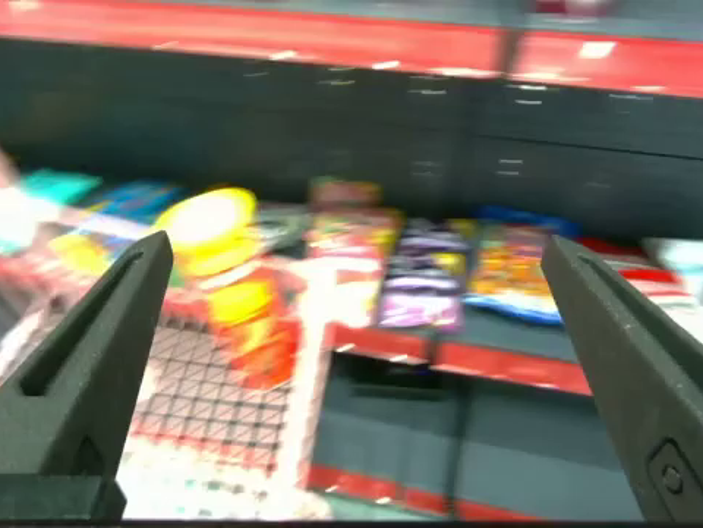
Q: distance from camera to the point at (267, 157)?
A: 34.9 inches.
Q: I'd like the distance from the camera to the point at (400, 329).
A: 27.1 inches.
Q: From this vantage point, how far off is the point at (158, 188)?
A: 35.9 inches.
Q: depth from camera for the point at (510, 44)
A: 16.1 inches.
Q: Give the depth of the point at (447, 321) relative to the camera.
A: 27.0 inches.
Q: How far is the point at (431, 377) from where the picture was taken?
A: 42.1 inches.
Q: I'd like the distance from the camera to the point at (227, 222).
A: 15.0 inches.
Q: Estimate the real-world distance between the point at (227, 222) and the point at (400, 329).
A: 14.8 inches.
